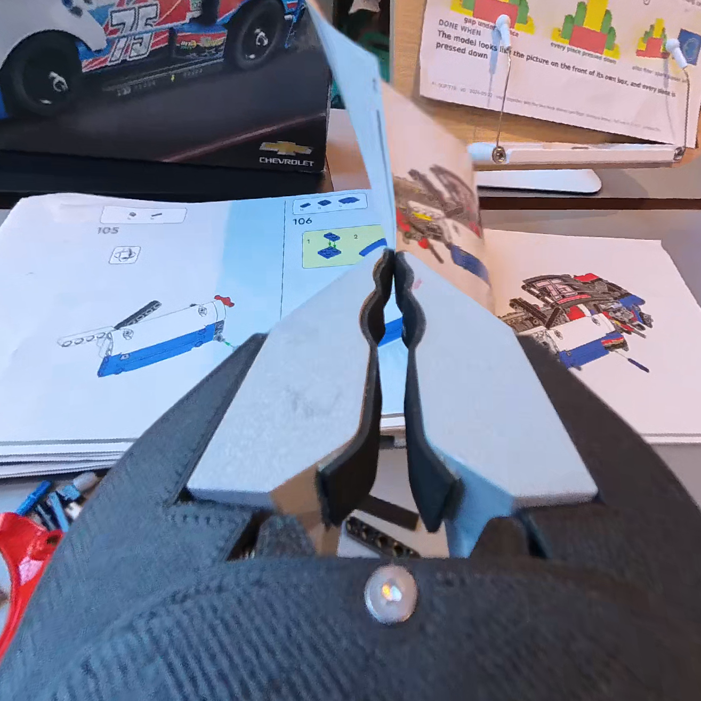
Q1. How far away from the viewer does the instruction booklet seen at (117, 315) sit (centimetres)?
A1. 26.4 cm

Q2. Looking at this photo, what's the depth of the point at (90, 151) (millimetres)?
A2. 353 mm

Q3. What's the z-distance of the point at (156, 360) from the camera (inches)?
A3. 9.8 in

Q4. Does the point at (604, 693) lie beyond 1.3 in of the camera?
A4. Yes

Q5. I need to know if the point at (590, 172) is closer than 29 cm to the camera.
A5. No

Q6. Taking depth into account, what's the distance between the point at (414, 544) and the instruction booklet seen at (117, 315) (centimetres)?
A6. 20.6 cm

